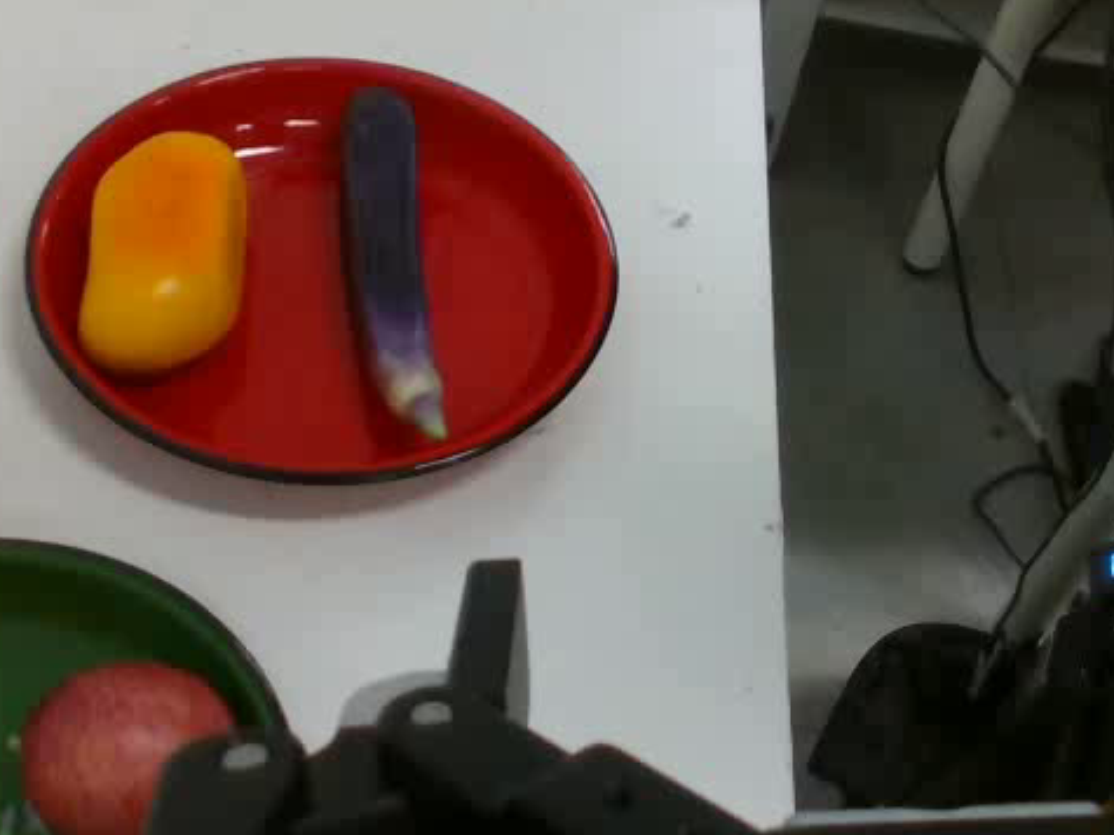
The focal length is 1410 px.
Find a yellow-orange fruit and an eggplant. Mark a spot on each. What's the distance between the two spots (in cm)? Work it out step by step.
Yellow-orange fruit: at (162, 252), depth: about 56.8 cm
Eggplant: at (388, 252), depth: about 59.9 cm
Gap in the image plane: about 8.5 cm
Depth gap = 59.9 - 56.8 = 3.1 cm
Straight-line distance = sqrt(gap in the image plane^2 + depth gap^2) = sqrt(8.5^2 + 3.1^2) = 9.0 cm
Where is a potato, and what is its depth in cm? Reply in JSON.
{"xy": [113, 749], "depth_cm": 43.7}
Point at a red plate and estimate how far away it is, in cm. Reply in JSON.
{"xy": [521, 261], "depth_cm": 65.2}
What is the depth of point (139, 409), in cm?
57.4
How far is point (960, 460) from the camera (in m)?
1.390
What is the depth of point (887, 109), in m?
1.719
